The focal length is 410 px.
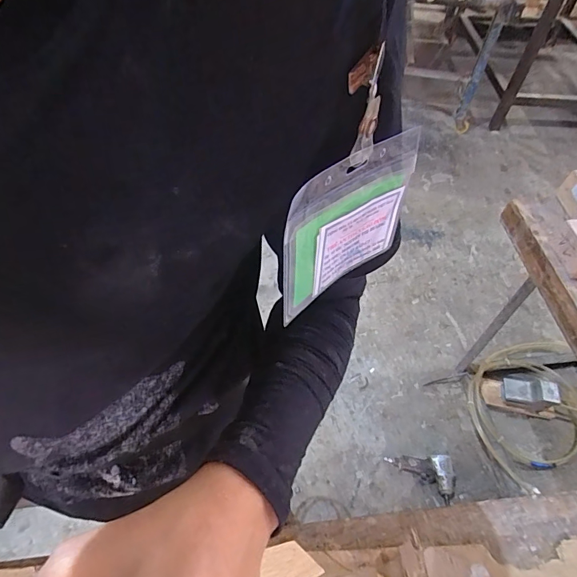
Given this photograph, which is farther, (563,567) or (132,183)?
(563,567)

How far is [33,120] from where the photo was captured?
15.5 centimetres

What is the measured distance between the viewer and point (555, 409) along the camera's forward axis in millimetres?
1308

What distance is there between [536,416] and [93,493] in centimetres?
138.0

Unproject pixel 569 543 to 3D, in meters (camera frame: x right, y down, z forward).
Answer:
(0.310, 0.281, 0.448)

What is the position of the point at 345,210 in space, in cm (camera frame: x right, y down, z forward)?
(3.0, -4.0, 21.0)

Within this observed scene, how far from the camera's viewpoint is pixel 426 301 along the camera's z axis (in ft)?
5.210

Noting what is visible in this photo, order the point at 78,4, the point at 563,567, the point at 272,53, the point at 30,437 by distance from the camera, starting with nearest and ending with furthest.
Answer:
1. the point at 78,4
2. the point at 272,53
3. the point at 30,437
4. the point at 563,567

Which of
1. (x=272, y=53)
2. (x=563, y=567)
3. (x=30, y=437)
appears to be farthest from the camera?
(x=563, y=567)

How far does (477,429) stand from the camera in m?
1.271

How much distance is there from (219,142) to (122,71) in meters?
0.045

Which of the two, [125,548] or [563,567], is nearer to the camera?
[125,548]

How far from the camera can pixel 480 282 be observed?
164.3cm

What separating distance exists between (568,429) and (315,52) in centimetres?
151.0

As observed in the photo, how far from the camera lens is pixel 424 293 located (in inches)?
63.38

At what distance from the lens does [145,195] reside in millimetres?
176

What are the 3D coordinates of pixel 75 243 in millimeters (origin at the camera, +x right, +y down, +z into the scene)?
(-91, -19, 174)

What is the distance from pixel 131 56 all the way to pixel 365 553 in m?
0.492

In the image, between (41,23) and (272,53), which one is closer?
(41,23)

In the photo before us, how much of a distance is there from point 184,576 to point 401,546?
1.193 ft

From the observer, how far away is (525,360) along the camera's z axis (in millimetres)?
1374

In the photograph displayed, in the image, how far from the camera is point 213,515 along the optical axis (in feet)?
0.598

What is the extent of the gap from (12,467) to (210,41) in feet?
1.033
